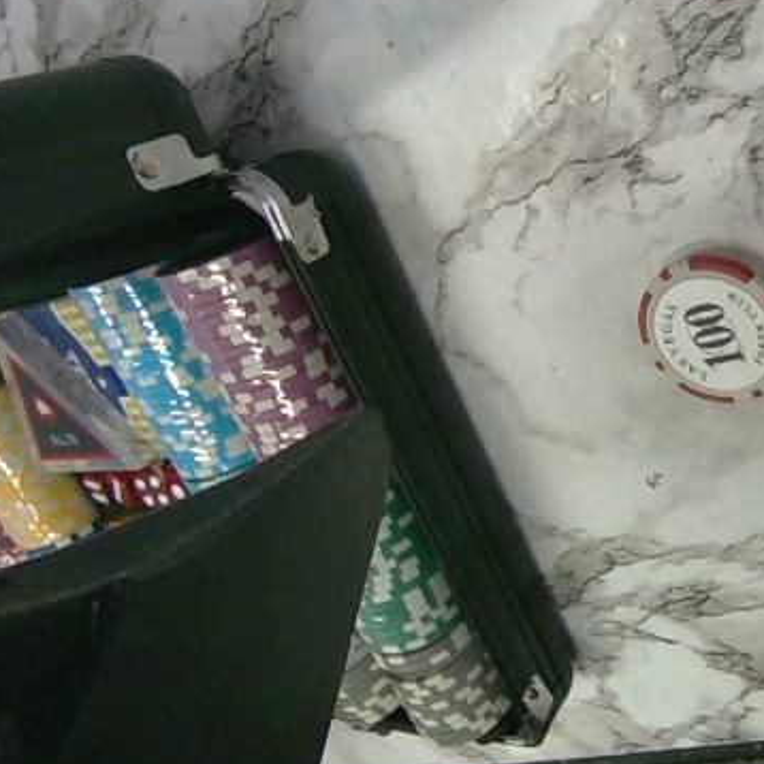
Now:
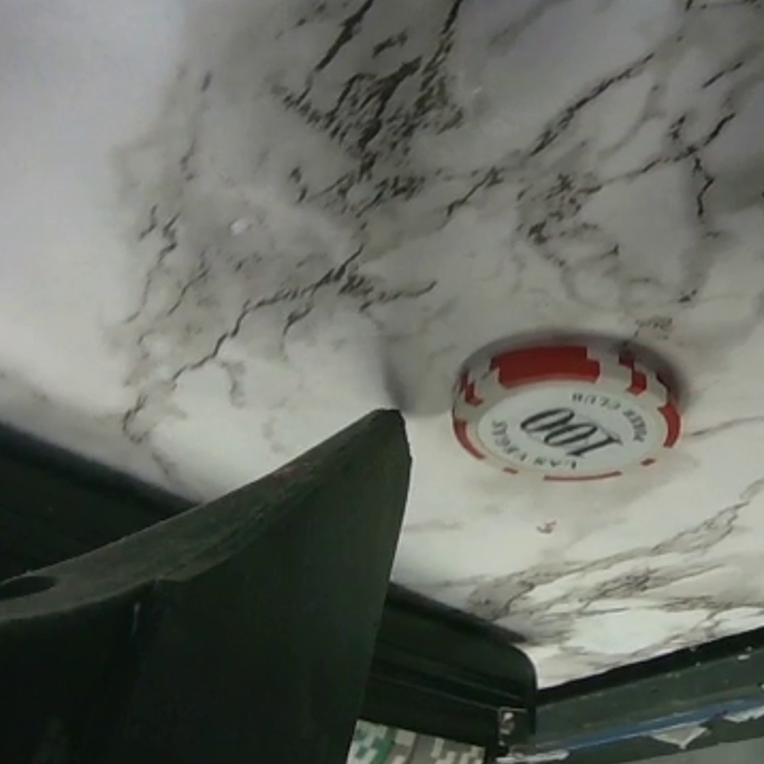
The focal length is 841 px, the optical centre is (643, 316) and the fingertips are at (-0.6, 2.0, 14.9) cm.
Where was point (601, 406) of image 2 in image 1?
[743, 312]
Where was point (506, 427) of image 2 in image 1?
[675, 313]
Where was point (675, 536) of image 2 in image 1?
[747, 538]
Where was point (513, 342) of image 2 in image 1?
[706, 246]
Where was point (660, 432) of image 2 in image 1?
out of view
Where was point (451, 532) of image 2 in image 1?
[583, 455]
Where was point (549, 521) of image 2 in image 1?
[658, 472]
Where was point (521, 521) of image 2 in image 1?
[638, 463]
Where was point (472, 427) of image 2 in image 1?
[653, 304]
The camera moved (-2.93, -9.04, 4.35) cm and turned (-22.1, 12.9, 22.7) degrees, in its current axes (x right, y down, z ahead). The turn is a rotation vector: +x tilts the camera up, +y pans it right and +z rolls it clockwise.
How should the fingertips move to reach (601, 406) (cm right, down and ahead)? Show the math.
In image 1: (743, 312)
Lens distortion: small
Corrected for the turn = (743, 312) rotated by (22.1, -12.9, -22.7) degrees = (477, -26)
Disparity in y = -26 - 406 = -432 px
Pixels from centre = -26 - 316 = -342 px
Depth = (focal length · move down - pixels from centre · move ahead) / disparity = (841 · (-9.04) - (-342) · 4.35) / (-432) = (-7602.64 - (-1487.7)) / (-432) = -6114.94 / (-432) = 14.2 cm
Right of the camera = (x - centre x) · depth / focal length = (601 - 643) · 14.2 / 841 = -0.7 cm
Down from the camera = (y - centre y) · depth / focal length = (406 - 316) · 14.2 / 841 = 1.5 cm
Offset = (right, down, depth) - fingertips = (-0.7, 1.5, 14.2) - (-0.6, 2.0, 14.9) = (-0.1, -0.5, -0.7) cm
Is that point where the fingertips would close? yes
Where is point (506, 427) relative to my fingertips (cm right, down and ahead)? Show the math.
In image 1: (675, 313)
Lens distortion: small
Corrected for the turn = (675, 313) rotated by (22.1, -12.9, -22.7) degrees = (408, 2)
Disparity in y = 2 - 427 = -425 px
Pixels from centre = 2 - 316 = -314 px
Depth = (focal length · move down - pixels from centre · move ahead) / disparity = (841 · (-9.04) - (-314) · 4.35) / (-425) = (-7602.64 - (-1365.9)) / (-425) = -6236.74 / (-425) = 14.7 cm
Right of the camera = (x - centre x) · depth / focal length = (506 - 643) · 14.7 / 841 = -2.4 cm
Down from the camera = (y - centre y) · depth / focal length = (427 - 316) · 14.7 / 841 = 1.9 cm
Offset = (right, down, depth) - fingertips = (-2.4, 1.9, 14.7) - (-0.6, 2.0, 14.9) = (-1.8, -0.1, -0.2) cm
Is that point where the fingertips would close? yes
